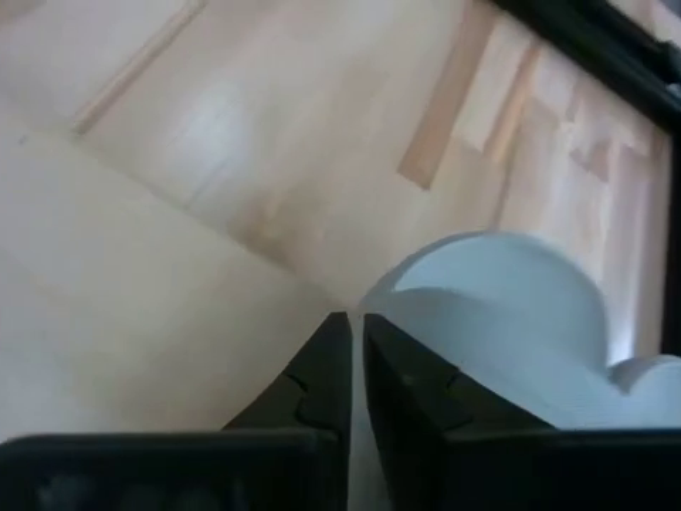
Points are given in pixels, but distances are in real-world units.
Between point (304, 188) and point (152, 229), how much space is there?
3.88 inches

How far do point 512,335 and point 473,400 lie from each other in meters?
0.08

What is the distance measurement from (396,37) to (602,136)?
18.1cm

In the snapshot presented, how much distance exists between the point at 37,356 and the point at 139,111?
0.13 m

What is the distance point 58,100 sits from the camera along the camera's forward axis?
0.20 meters

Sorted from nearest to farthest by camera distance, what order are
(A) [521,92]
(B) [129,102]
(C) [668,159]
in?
(B) [129,102]
(A) [521,92]
(C) [668,159]

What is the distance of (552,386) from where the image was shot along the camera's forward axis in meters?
0.13

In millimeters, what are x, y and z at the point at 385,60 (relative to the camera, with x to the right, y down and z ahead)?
(29, -126, 298)

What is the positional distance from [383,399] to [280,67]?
224 mm

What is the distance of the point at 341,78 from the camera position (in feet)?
0.91

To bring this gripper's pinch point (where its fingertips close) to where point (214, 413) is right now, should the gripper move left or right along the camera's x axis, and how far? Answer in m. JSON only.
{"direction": "left", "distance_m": 0.046}

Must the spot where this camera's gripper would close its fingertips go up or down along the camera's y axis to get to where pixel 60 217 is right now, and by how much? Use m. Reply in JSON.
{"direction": "up", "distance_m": 0.030}

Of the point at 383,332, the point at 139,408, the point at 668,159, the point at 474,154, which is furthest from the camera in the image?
the point at 668,159

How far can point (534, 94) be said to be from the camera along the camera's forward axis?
1.138ft

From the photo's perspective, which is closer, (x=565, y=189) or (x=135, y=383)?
(x=135, y=383)

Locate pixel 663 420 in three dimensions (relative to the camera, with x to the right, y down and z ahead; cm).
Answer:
(12.5, 6.4, 18.4)

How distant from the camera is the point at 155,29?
23.9cm

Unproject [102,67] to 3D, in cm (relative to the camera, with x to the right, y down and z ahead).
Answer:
(-11.6, -9.2, 21.9)

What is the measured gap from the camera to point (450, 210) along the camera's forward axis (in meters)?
0.28

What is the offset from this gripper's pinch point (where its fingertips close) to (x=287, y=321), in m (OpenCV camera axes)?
(-0.025, 0.006, 0.056)

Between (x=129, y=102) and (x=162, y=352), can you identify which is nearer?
(x=162, y=352)

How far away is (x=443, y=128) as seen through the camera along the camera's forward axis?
0.30 m

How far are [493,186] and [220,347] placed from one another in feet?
0.69

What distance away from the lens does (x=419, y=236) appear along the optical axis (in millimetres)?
259

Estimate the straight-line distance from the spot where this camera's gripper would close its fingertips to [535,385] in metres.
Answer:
0.06

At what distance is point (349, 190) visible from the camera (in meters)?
0.25

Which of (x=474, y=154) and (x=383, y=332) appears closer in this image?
(x=383, y=332)
